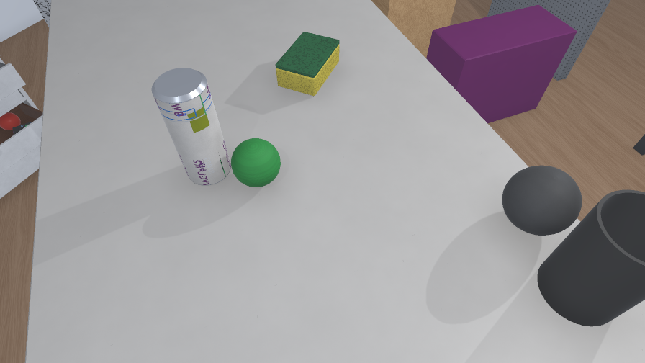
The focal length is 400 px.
how far away is pixel column 596, row 135 from the camera in this shot -> Pixel column 596, row 135 sits about 180.2 cm away.
how far away is the ball at column 542, row 200 from the camera in this shot -> The ball at column 542, row 200 sits about 38.1 cm away.
how far away is the can at column 193, row 124 from the camera in this shot -> The can at column 193, row 124 sits about 39.6 cm away.
